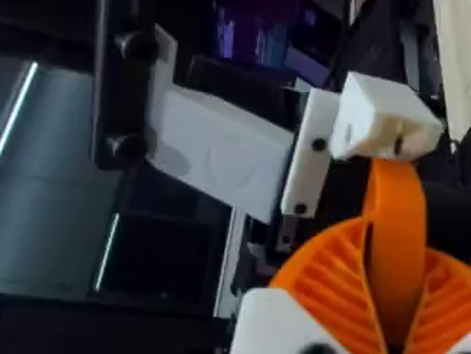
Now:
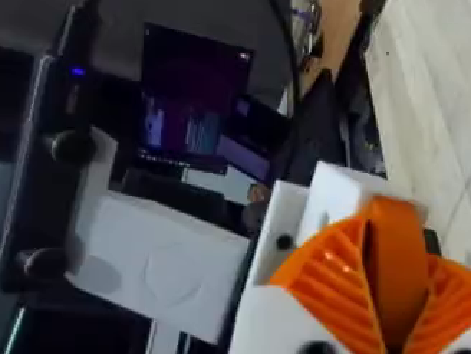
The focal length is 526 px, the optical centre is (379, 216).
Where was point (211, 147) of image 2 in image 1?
[280, 58]
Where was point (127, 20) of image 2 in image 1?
out of view
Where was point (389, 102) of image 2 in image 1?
[449, 1]
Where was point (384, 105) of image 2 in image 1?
[443, 5]
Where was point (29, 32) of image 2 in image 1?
out of view
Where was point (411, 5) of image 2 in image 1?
out of view
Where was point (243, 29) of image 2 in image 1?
out of view
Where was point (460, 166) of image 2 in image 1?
out of view
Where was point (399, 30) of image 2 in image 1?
out of view
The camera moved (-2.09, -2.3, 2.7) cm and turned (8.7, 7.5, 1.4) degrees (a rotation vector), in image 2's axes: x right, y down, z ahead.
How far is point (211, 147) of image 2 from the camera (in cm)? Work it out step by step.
Same point in image 1: (280, 58)
Lens distortion: small
Corrected for the turn = (280, 58) rotated by (-8.7, -7.5, -1.4) degrees = (208, 141)
Shift in y = 141 - 147 = -6 px, too small to triangulate
Depth by eye ≈ 203.9 cm
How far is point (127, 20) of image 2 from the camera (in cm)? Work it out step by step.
Same point in image 1: out of view, so can't triangulate
Depth by eye ≈ 274.5 cm
